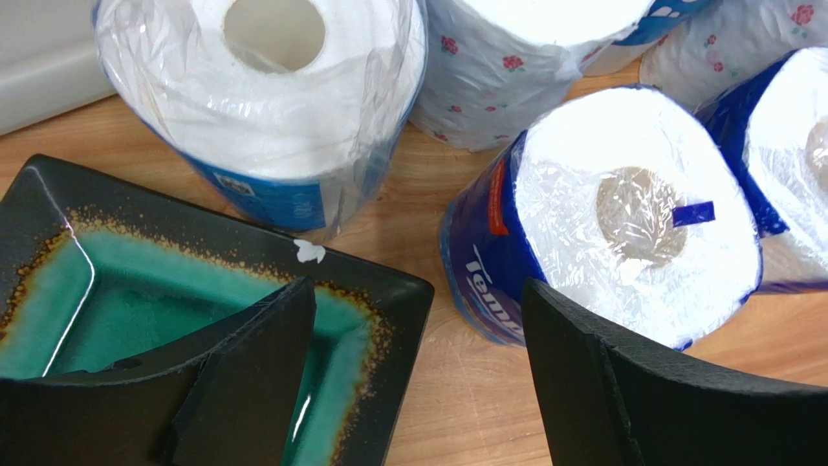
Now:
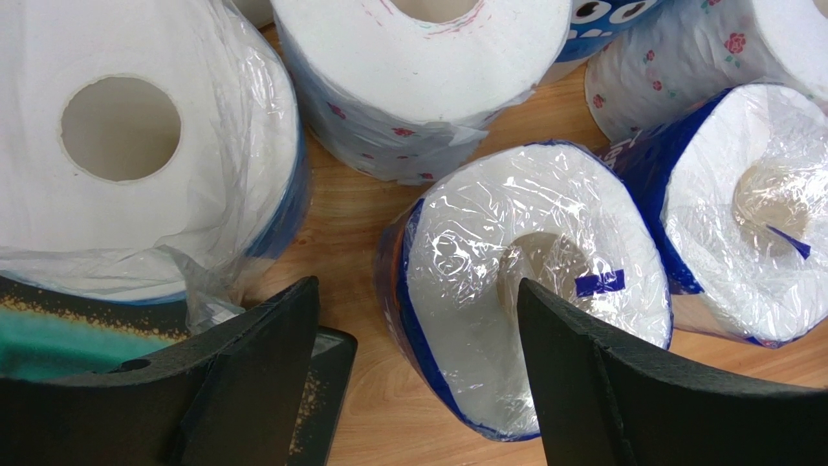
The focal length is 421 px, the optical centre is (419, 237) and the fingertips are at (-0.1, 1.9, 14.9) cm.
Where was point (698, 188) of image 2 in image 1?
[776, 133]
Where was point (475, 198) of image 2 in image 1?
[575, 131]
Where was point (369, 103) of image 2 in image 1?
[493, 23]
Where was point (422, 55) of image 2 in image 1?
out of view
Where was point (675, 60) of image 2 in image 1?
[738, 40]
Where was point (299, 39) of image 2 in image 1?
out of view
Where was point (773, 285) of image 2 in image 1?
out of view
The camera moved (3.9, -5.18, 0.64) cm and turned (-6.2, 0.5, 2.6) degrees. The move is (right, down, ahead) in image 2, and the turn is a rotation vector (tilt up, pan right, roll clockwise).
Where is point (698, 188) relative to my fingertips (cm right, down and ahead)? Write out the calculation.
Same point in image 1: (776, 133)
Lens distortion: small
With the camera's turn undone = (776, 133) rotated by (6.2, -0.5, -2.6) degrees = (776, 67)
Parallax in y = 67 - 188 = -121 px
Pixels from centre = 67 - 237 = -170 px
Depth = (focal length × move down - pixels from centre × move ahead) / parallax = (421 × (-5.18) - (-170) × 0.64) / (-121) = (-2180.78 - (-108.8)) / (-121) = -2071.98 / (-121) = 17.1 cm
Right of the camera = (x - centre x) × depth / focal length = (698 - 419) × 17.1 / 421 = 11.3 cm
Down from the camera = (y - centre y) × depth / focal length = (188 - 237) × 17.1 / 421 = -2.0 cm
Offset = (right, down, depth) - fingertips = (11.3, -2.0, 17.1) - (-0.1, 1.9, 14.9) = (11.4, -3.9, 2.2) cm
Between the fingers? no
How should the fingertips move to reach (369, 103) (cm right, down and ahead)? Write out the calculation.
Same point in image 1: (493, 23)
Lens distortion: small
With the camera's turn undone = (493, 23) rotated by (6.2, -0.5, -2.6) degrees = (482, -41)
Parallax in y = -41 - 103 = -144 px
Pixels from centre = -41 - 237 = -278 px
Depth = (focal length × move down - pixels from centre × move ahead) / parallax = (421 × (-5.18) - (-278) × 0.64) / (-144) = (-2180.78 - (-177.92)) / (-144) = -2002.86 / (-144) = 13.9 cm
Right of the camera = (x - centre x) × depth / focal length = (369 - 419) × 13.9 / 421 = -1.7 cm
Down from the camera = (y - centre y) × depth / focal length = (103 - 237) × 13.9 / 421 = -4.4 cm
Offset = (right, down, depth) - fingertips = (-1.7, -4.4, 13.9) - (-0.1, 1.9, 14.9) = (-1.6, -6.3, -1.0) cm
Between the fingers? no
